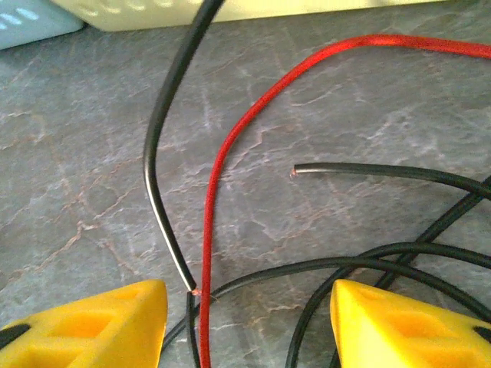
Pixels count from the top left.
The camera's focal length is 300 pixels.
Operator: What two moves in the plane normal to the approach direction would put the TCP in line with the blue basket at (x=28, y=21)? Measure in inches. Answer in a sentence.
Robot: To aim the arm at the blue basket, jog it 4.6 inches left and 3.1 inches up.
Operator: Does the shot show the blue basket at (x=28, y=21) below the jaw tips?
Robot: No.
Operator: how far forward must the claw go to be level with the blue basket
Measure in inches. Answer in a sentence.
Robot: Counting only the direction the gripper points, the blue basket is ahead of the jaw tips by 4.4 inches.
